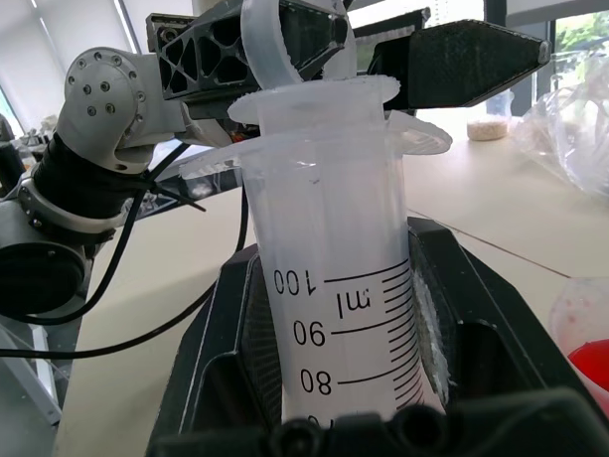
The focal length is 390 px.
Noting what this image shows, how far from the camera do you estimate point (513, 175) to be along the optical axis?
0.549 metres

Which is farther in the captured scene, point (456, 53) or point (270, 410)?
point (456, 53)

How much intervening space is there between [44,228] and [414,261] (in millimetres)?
250

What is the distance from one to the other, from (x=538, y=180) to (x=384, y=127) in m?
0.534

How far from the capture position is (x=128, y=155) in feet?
0.778

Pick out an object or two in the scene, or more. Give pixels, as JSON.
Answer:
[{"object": "clear barrel", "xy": [337, 287]}]

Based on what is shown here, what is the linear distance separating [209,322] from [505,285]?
51 millimetres

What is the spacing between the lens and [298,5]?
9.5 centimetres

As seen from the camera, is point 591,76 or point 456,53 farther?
point 591,76

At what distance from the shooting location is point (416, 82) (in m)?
0.122

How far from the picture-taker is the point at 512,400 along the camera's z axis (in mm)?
61

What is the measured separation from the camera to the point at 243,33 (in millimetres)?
78

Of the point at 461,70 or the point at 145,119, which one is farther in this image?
the point at 145,119

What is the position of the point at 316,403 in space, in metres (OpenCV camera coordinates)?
(0.002, 0.036, 0.081)

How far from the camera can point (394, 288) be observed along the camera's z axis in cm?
7.8

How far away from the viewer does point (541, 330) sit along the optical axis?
65mm

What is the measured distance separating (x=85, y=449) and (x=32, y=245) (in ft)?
0.426

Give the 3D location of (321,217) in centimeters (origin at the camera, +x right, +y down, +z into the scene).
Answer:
(0.3, -0.2, 7.5)
